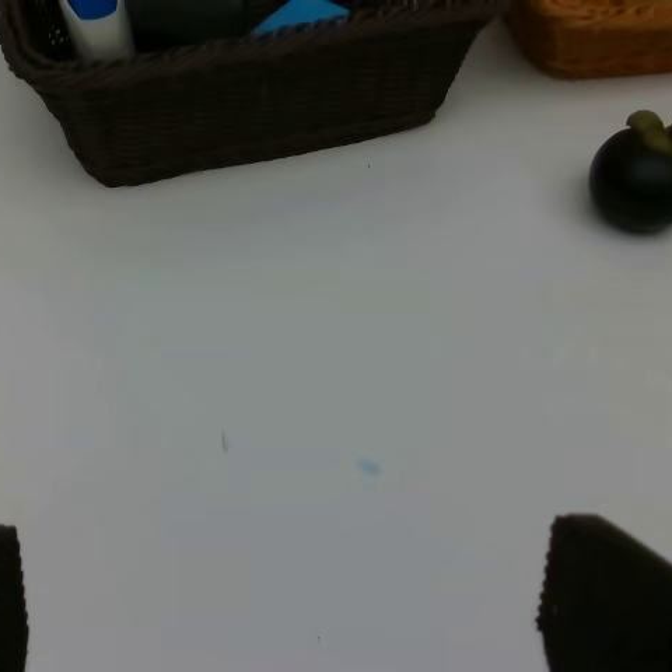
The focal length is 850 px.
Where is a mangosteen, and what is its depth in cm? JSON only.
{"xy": [643, 174], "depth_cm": 46.9}
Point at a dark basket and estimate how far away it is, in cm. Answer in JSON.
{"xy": [251, 98], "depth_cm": 48.2}
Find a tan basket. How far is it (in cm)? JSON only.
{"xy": [615, 34], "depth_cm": 53.7}
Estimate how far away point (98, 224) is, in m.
0.50
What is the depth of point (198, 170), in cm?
52.7
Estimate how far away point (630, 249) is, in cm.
49.9
